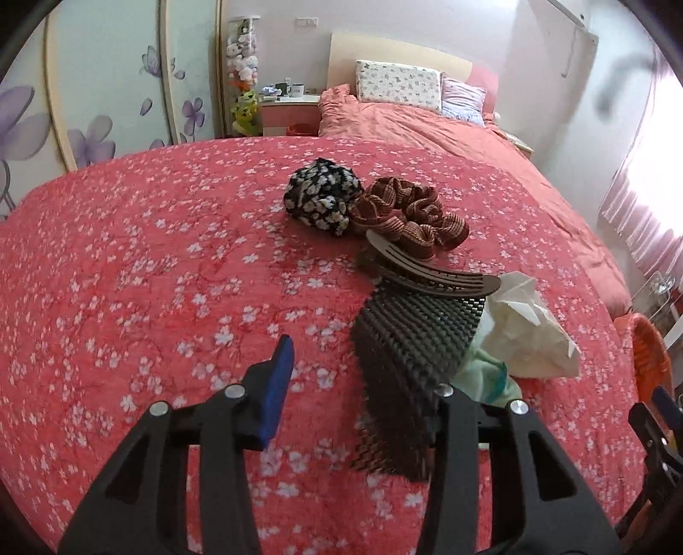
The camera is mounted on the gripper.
Question: Point to a crumpled white tissue. (Use "NOT_FOUND" if it's out of view.)
Answer: (529, 329)

Question: What distance is the surface at (411, 129) from the camera at? Report lengths in mm. Reply in plain English.
Answer: It's roughly 1226 mm from the lens.

Question: Find the brown hair clip. Give the pixel, then the depth in mm. (Use "NOT_FOUND" if it's out of view.)
Answer: (431, 269), 177 mm

Question: Could you estimate how far the brown striped scrunchie is from the camera? Report lengths in mm. Reply in plain English. (Use "NOT_FOUND" if it's out of view.)
Answer: 213 mm, roughly.

Question: Give a pixel on the pale green cloth, and its distance along the optical axis in mm. (Use "NOT_FOUND" if it's out of view.)
Answer: (486, 376), 129 mm

Question: Based on this photo, what's the distance between the surface at (281, 214) and the surface at (479, 254)? Report lengths in mm. Reply in plain English.
Answer: Close to 193 mm.

